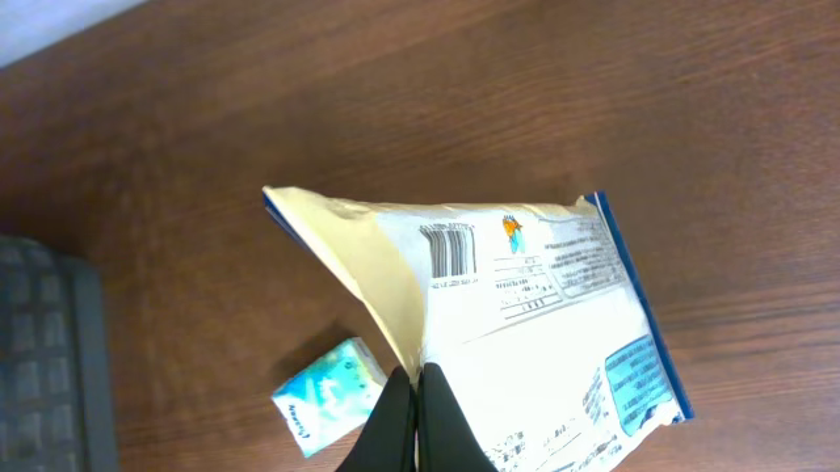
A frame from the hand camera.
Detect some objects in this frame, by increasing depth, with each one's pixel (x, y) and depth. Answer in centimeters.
blue white snack packet: [335, 395], 29.1 cm
gray plastic basket: [57, 411], 31.8 cm

